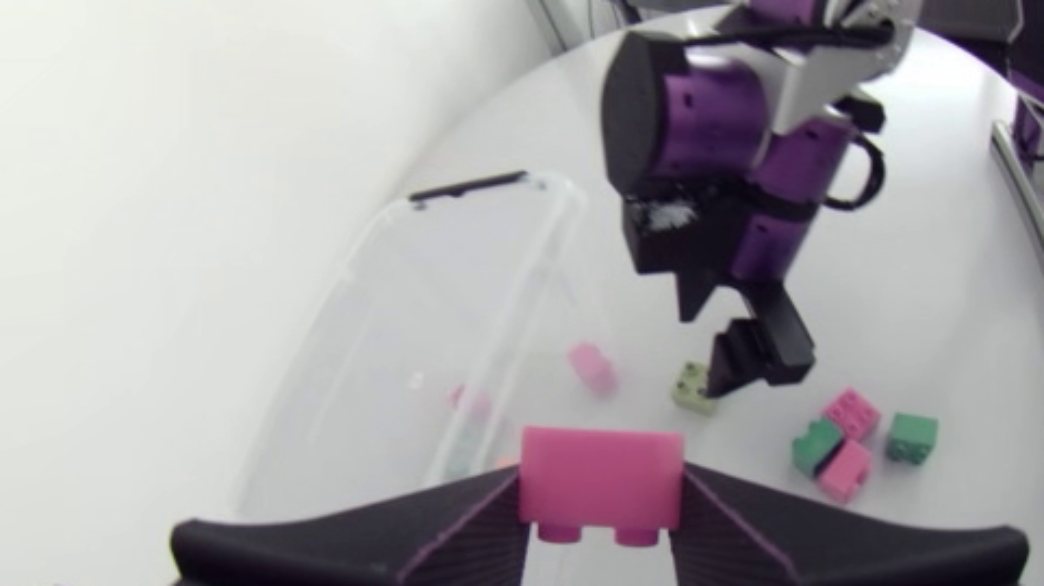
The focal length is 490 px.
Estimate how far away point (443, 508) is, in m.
0.07
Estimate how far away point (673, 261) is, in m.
0.25
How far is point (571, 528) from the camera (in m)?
0.10
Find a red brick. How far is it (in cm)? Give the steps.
Position in the image: (602, 487)
Opposite edges: (598, 527), (603, 431)
Apparent size = sqrt((603 - 598)^2 + (527 - 431)^2) = 96 px
Real size: about 2.0 cm
Distance from the camera = focal length * real size / apparent size = 490 * 2.0 / 96 = 10.2 cm
